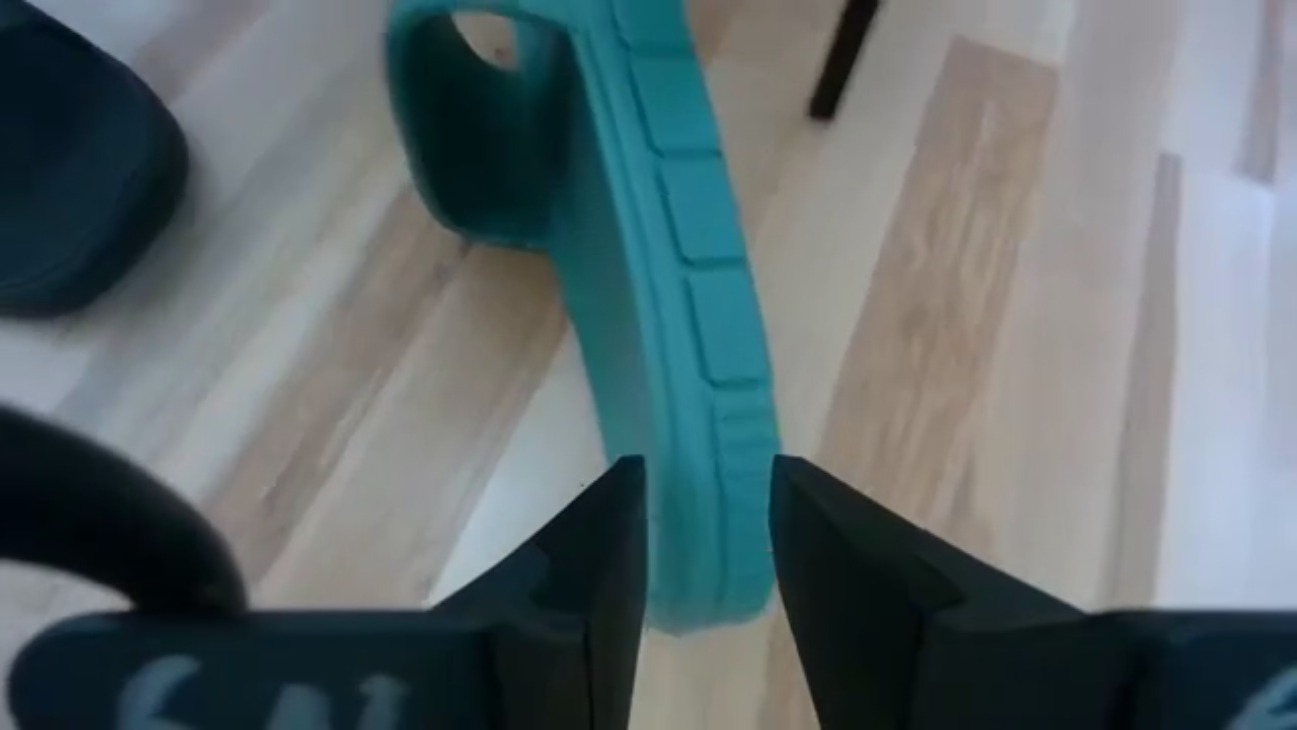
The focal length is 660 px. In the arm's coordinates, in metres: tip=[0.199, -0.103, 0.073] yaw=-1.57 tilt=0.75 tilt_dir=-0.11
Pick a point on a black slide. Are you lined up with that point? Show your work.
Black slide: pixel (92, 140)
Spot straight below the gripper: (698, 506)
Offset right in the image ≈ -0.175 m
Offset up in the image ≈ 0.118 m
Image right, in the arm's axes = (cos(yaw), sin(yaw)) = (cos(-1.57), sin(-1.57)) = (0.001, -1.000)
Image up, in the arm's axes = (-sin(yaw), cos(yaw)) = (1.000, 0.001)
Move = offset right × image right + offset up × image up = -0.175 × (0.001, -1.000) + 0.118 × (1.000, 0.001) = (0.118, 0.175) m
Goal = tip + move = (0.199, -0.103) + (0.118, 0.175) = (0.317, 0.072) m
Distance to move = √(0.118² + 0.175²) = 0.211 m
Lined up (within 0.02 m)? 0.211 ≥ 0.02, so no
